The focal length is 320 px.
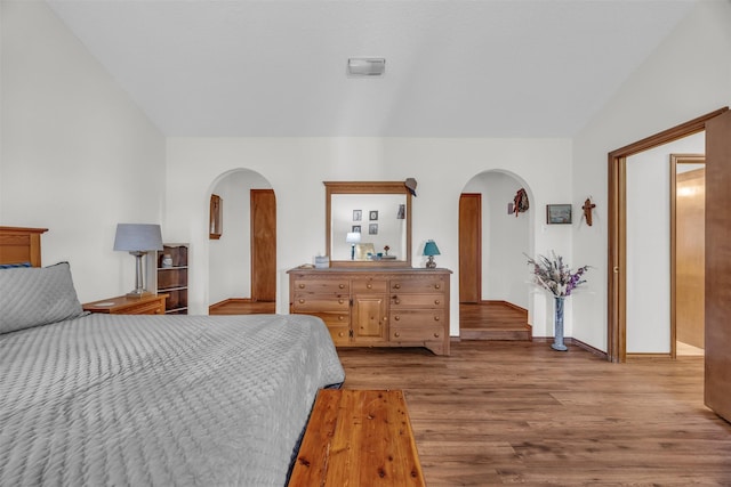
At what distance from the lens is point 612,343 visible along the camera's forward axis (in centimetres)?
308

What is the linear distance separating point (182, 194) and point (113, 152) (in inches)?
33.6

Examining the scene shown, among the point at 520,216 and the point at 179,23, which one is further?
the point at 520,216

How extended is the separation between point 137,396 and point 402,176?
10.9ft

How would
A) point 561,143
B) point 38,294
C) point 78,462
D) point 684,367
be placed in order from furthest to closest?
1. point 561,143
2. point 684,367
3. point 38,294
4. point 78,462

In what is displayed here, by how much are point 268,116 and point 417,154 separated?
5.71ft

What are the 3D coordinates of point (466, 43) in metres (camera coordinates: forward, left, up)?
(2.70, -0.86, 1.70)

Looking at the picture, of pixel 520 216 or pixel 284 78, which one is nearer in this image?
pixel 284 78

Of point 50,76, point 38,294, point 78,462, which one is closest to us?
point 78,462

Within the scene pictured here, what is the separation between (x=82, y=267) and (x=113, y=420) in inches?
106

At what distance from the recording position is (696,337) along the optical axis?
11.0ft

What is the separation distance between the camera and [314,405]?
1.42m

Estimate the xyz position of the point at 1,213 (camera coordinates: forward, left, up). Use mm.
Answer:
(2176, 2492, 203)

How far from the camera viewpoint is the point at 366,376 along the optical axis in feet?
8.88

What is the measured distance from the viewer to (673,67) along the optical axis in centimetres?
254

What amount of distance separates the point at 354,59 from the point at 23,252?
9.55ft

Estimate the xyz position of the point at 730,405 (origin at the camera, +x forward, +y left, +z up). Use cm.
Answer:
(203, -234, -104)

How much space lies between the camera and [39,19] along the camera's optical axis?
2383 millimetres

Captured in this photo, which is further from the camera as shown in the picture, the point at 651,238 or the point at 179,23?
the point at 651,238

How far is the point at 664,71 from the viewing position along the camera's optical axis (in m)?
2.62

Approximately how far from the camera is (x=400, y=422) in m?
1.26

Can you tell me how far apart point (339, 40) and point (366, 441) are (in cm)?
288

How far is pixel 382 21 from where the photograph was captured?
8.25ft
